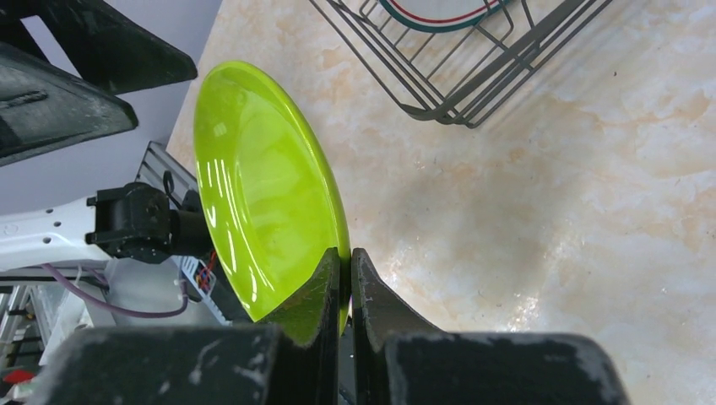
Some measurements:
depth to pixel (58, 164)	24.6 in.
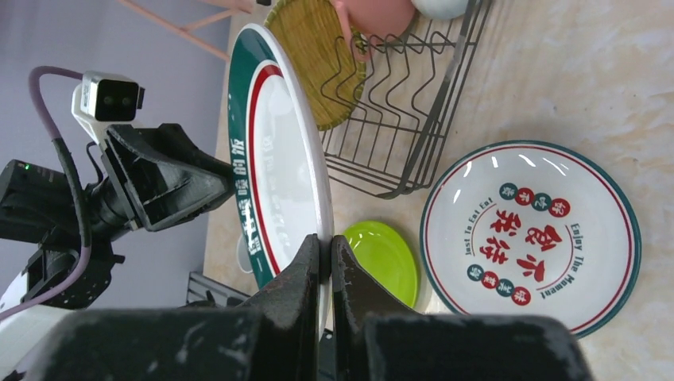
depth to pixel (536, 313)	13.2 in.
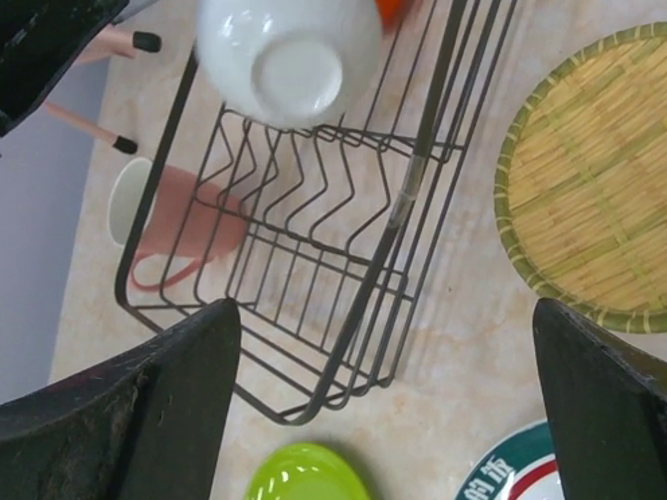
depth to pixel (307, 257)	20.0 in.
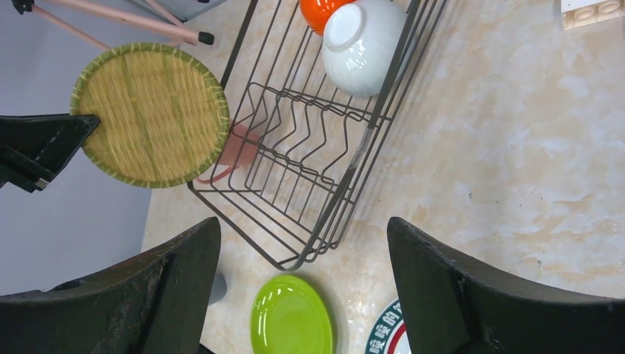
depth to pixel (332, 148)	17.8 in.
